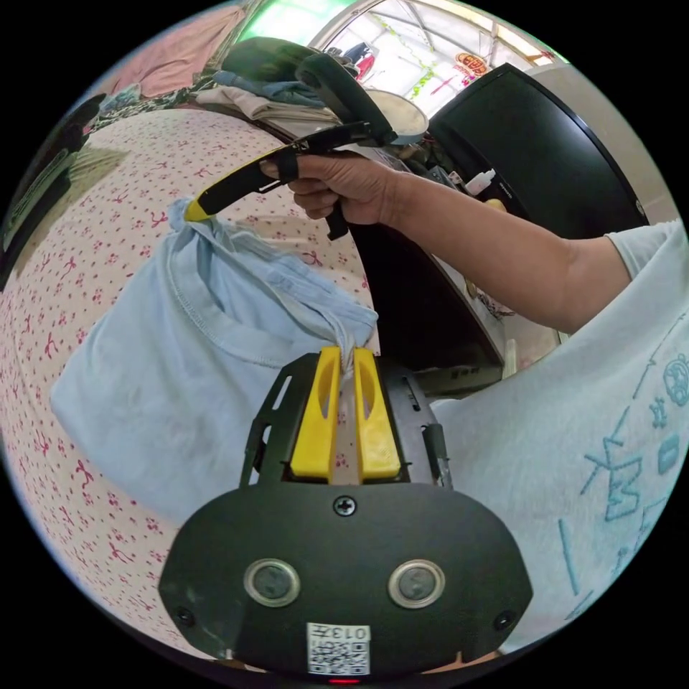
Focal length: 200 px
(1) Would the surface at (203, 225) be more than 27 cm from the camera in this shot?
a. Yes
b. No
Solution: b
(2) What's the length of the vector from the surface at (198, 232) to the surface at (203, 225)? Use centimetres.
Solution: 0.9 cm.
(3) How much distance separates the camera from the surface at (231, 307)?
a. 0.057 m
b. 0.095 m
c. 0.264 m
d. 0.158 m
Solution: d
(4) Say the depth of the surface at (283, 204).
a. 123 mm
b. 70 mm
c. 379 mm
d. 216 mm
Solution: d
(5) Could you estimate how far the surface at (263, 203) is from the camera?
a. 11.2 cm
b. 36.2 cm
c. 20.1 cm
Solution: c
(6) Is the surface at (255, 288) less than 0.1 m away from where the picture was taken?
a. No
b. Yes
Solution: a
